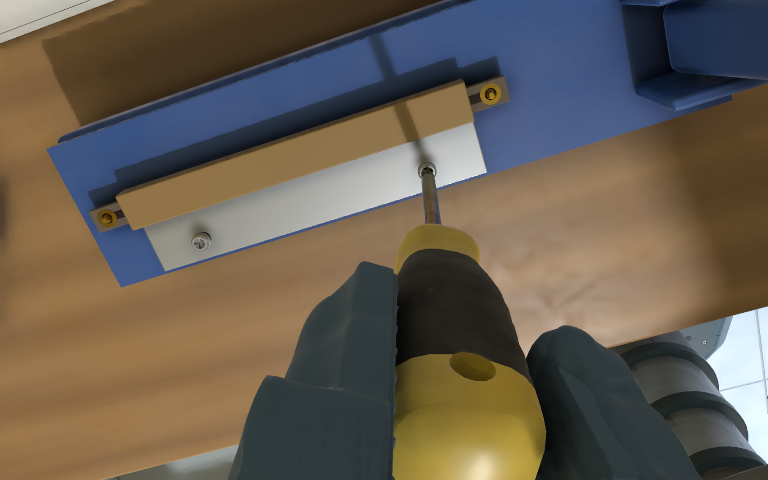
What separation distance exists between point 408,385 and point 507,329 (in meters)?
0.034

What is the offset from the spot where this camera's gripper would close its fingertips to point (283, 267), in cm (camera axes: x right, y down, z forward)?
(-6.3, -0.4, 24.0)

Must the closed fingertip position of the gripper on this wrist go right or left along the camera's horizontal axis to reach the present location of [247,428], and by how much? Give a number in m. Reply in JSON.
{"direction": "left", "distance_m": 0.017}

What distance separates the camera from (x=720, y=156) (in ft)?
1.172

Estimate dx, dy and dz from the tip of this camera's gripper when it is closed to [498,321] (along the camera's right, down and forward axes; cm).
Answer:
(2.6, -0.3, -1.4)

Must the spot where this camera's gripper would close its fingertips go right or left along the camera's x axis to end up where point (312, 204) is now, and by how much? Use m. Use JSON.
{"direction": "left", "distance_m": 0.035}

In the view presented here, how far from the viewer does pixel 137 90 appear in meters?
0.349

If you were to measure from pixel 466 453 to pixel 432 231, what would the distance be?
91mm

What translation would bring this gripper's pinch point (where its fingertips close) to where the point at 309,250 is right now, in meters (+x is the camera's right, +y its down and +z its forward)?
(-0.046, -0.015, 0.235)

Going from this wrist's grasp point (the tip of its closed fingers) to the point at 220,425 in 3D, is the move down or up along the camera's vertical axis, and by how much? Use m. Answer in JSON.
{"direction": "down", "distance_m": 0.110}

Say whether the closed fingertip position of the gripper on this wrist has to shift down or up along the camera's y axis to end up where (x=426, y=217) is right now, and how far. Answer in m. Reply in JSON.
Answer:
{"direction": "up", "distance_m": 0.030}

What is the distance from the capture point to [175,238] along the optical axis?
12.52 inches

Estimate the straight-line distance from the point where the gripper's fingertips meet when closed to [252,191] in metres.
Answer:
0.166

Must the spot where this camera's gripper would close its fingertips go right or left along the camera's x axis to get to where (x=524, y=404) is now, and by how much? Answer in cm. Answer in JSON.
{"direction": "right", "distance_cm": 2.6}

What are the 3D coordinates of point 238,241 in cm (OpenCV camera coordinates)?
(-7.5, 0.1, 31.8)

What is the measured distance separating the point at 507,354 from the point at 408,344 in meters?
0.020

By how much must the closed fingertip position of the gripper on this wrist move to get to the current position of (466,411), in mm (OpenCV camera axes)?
(15, 8, -44)

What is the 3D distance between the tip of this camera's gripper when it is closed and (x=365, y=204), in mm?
165

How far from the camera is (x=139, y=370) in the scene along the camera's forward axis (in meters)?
0.420

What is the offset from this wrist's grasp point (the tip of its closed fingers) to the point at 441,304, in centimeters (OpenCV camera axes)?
(1.3, -0.7, -1.3)
